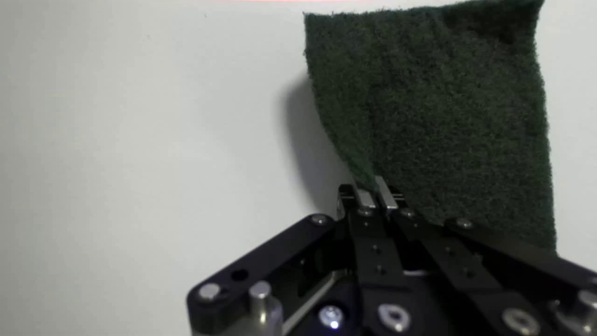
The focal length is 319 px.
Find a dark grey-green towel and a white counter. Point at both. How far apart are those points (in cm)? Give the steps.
Dark grey-green towel: at (447, 102), depth ~ 16.2 cm
White counter: at (139, 163), depth ~ 17.4 cm
Difference in the image plane ~ 16.5 cm
Depth difference = 17.4 - 16.2 = 1.2 cm
Distance = sqrt(difference in the image plane**2 + depth difference**2) = sqrt(16.5**2 + 1.2**2) = 16.5 cm
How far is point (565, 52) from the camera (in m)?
0.161
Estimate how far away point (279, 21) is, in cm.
16.2
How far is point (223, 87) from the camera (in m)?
0.167
